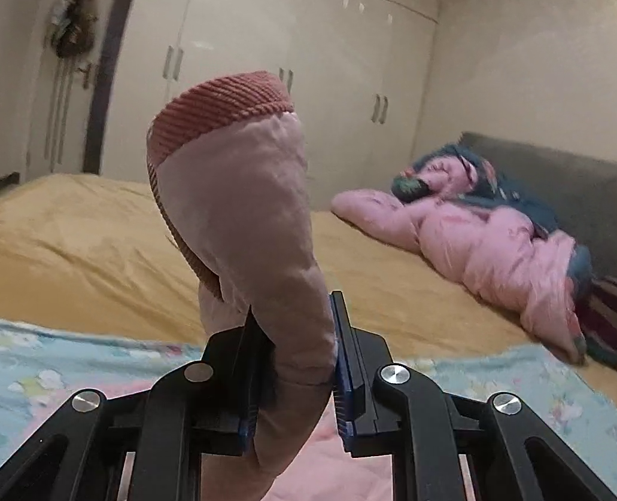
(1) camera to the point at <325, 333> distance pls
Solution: 0.09 m.
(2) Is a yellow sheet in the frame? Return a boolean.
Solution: True
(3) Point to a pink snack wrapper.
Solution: Not visible.
